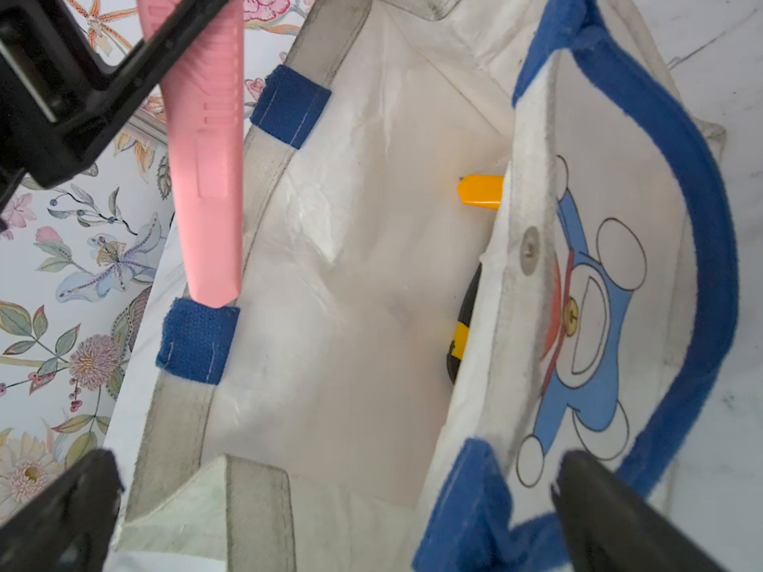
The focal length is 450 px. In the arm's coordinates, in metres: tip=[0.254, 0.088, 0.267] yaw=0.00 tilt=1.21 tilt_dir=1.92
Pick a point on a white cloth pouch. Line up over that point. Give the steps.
White cloth pouch: pixel (369, 504)
Going straight down, the gripper lands at: (452, 500)
Error right in the image ≈ -0.076 m
Error up in the image ≈ 0.007 m
Image right, in the arm's axes = (cos(yaw), sin(yaw)) = (cos(0.00), sin(0.00)) = (1.000, 0.000)
Image up, in the arm's axes = (-sin(yaw), cos(yaw)) = (0.000, 1.000)
Move = error right × image right + error up × image up = -0.076 × (1.000, 0.000) + 0.007 × (0.000, 1.000) = (-0.076, 0.007) m
New position = tip + move = (0.254, 0.088) + (-0.076, 0.007) = (0.178, 0.095) m
Distance to move = √((-0.076)² + 0.007²) = 0.076 m
Lined up before moving (within 0.02 m)? 0.076 ≥ 0.02, so no
